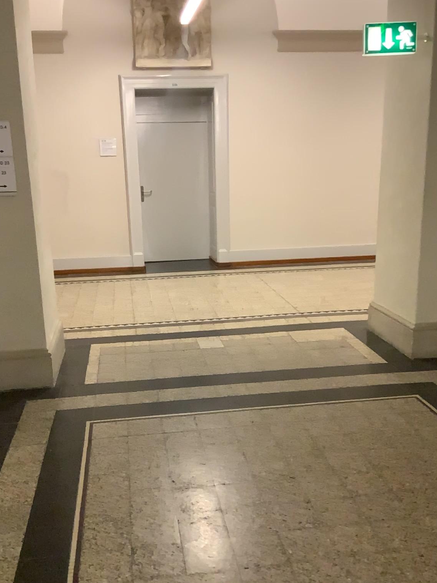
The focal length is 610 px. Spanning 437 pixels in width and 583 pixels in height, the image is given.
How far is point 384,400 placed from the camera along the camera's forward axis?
3.81m

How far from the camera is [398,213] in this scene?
15.7 feet

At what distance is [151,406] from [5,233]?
57.2 inches

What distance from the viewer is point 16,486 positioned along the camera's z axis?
9.43ft

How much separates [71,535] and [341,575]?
1.10m

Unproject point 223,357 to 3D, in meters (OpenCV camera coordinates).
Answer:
(0.04, 0.50, 4.64)

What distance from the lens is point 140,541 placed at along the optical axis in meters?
2.46

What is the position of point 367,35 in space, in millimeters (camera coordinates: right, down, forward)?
(1036, -1785, 4308)

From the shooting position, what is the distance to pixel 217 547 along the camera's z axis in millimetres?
2430

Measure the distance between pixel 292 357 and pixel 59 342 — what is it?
73.6 inches

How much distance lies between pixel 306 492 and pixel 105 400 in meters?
1.58

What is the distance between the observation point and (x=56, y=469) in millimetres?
3044

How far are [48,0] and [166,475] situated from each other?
3620mm

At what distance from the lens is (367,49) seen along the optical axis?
4.32 metres

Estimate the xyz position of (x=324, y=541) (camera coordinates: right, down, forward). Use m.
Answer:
(0.43, 1.01, 2.45)

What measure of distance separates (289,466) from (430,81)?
9.35 ft

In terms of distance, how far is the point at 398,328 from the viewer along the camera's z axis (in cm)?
480

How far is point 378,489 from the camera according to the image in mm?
2814
